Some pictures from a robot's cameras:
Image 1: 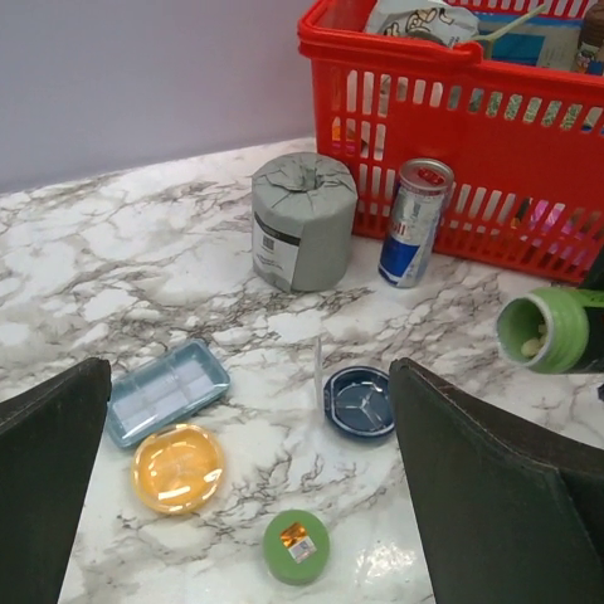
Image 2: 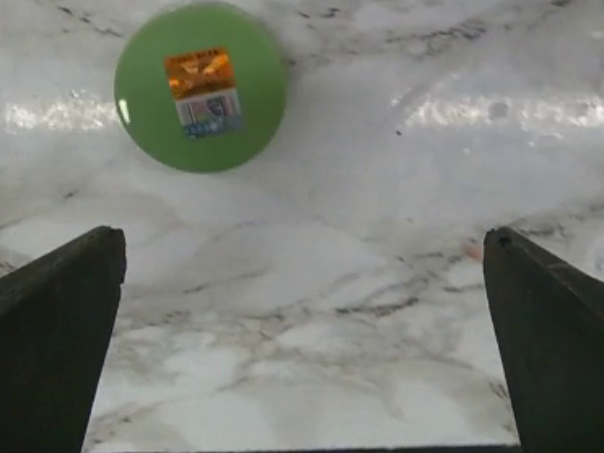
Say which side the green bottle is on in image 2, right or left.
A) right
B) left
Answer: B
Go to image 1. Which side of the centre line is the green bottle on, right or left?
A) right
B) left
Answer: A
